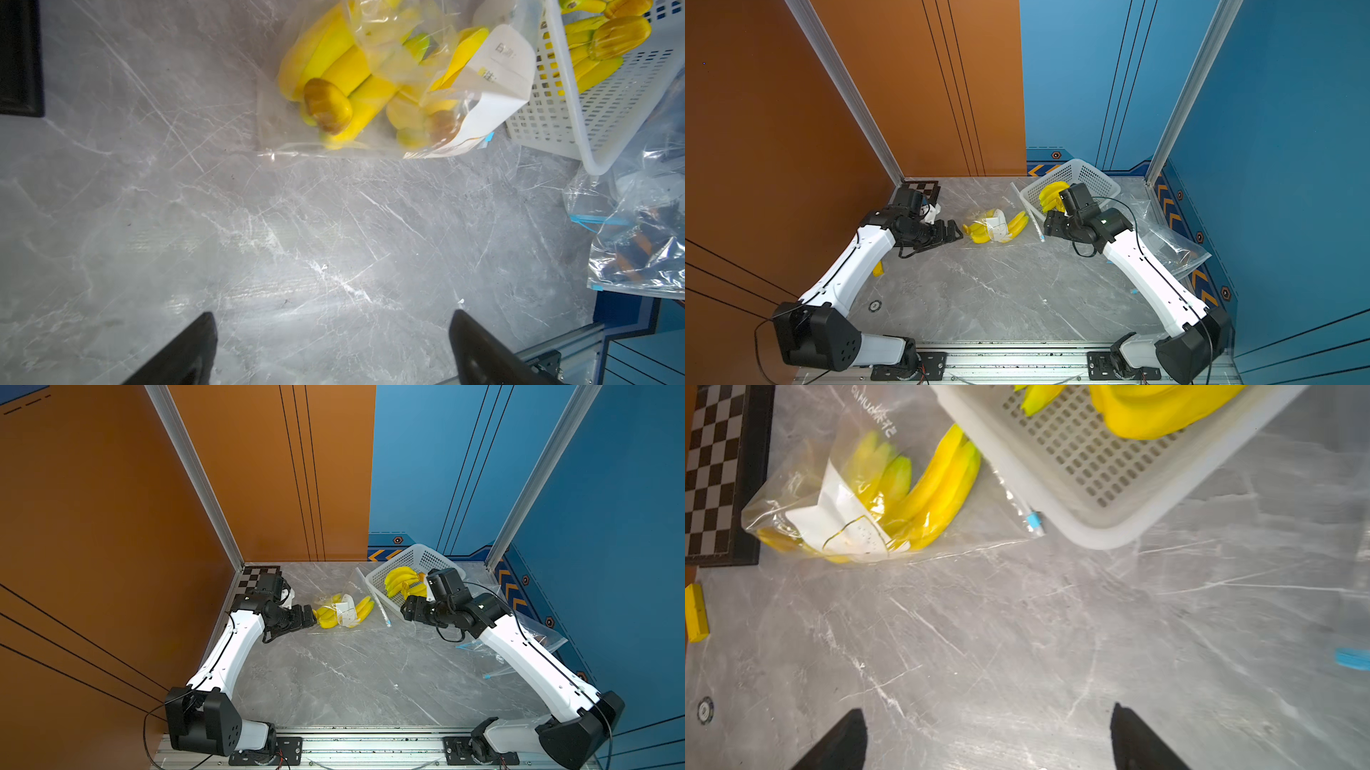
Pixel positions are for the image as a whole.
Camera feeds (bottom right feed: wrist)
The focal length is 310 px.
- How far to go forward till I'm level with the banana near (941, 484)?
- roughly 280 millimetres
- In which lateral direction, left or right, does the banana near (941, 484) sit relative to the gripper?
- left
